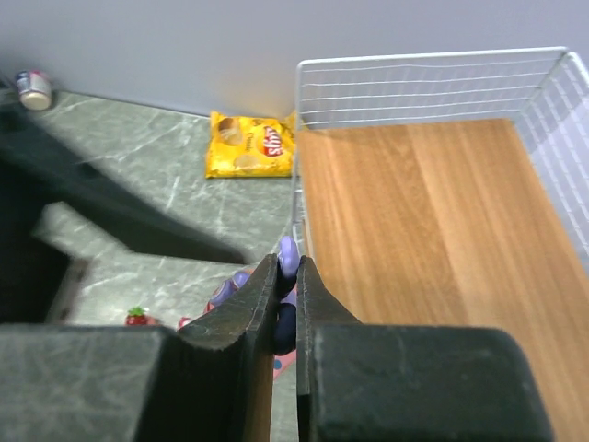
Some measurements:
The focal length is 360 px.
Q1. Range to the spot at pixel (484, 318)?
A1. 23.6 cm

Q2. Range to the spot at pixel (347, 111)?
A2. 28.7 cm

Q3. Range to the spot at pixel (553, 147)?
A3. 27.9 cm

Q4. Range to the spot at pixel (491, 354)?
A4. 3.2 cm

